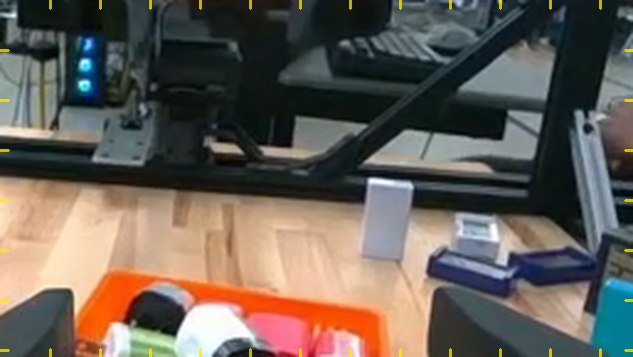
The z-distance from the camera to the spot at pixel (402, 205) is 64 cm.
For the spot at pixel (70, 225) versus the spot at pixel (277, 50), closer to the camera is the spot at pixel (70, 225).
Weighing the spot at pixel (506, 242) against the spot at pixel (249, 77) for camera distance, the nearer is the spot at pixel (506, 242).
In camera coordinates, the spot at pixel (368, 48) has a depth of 109 cm.
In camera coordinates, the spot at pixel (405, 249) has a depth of 68 cm.
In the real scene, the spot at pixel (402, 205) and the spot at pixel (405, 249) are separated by 5 cm, point to point.
